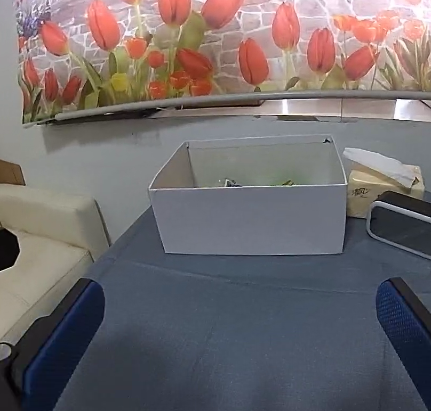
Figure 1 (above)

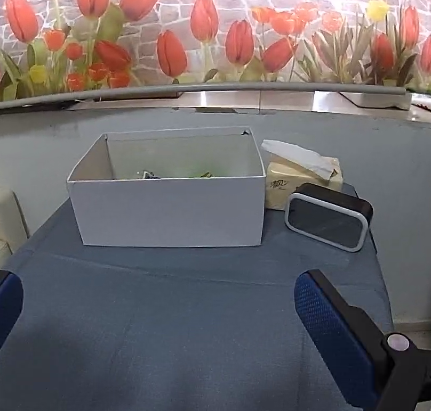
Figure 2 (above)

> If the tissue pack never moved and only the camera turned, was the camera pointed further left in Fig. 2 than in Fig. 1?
no
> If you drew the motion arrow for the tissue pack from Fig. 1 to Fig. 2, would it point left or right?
left
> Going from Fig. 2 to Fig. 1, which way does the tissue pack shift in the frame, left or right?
right
